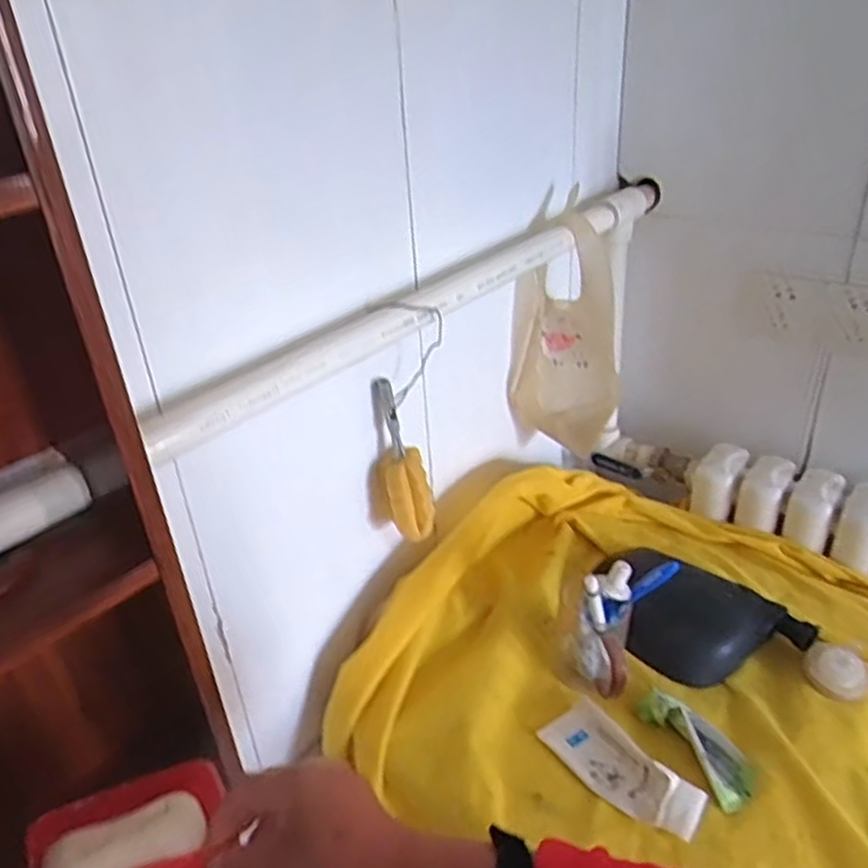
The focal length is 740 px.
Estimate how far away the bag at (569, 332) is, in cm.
93.9
